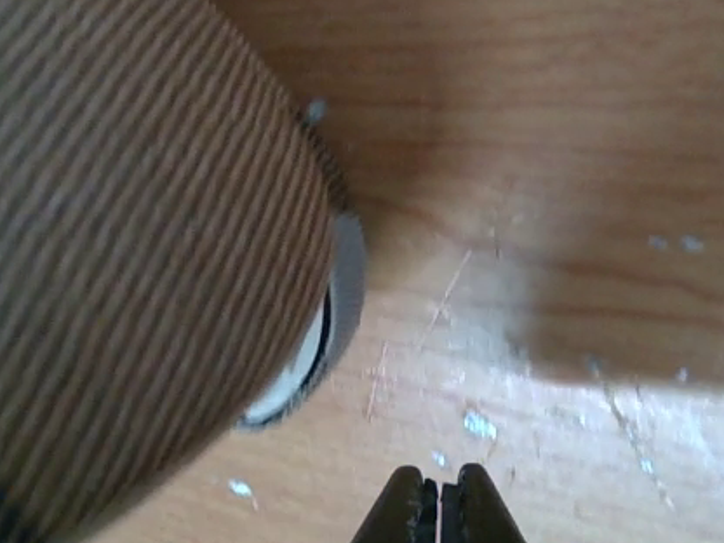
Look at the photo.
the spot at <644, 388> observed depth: 9.7 cm.
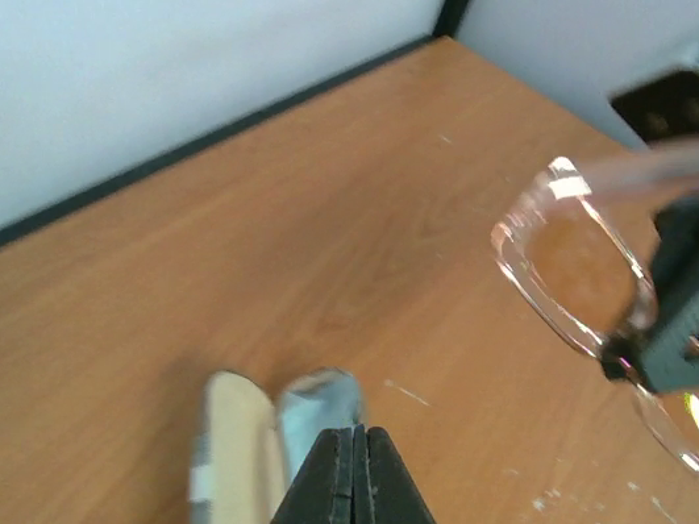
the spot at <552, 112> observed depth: 66.5 cm.
